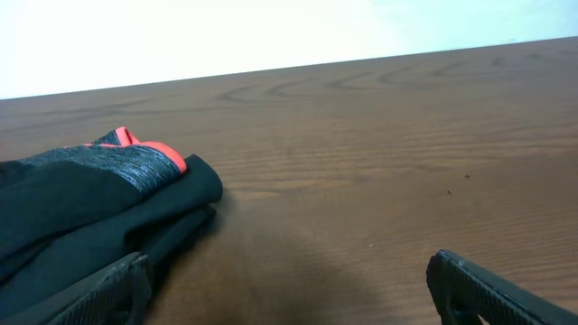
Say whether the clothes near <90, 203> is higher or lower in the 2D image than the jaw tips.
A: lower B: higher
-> B: higher
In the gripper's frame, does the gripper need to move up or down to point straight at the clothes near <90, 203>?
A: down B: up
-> A: down
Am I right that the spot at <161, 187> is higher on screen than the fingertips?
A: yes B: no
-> A: yes
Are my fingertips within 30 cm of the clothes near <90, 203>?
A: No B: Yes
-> B: Yes
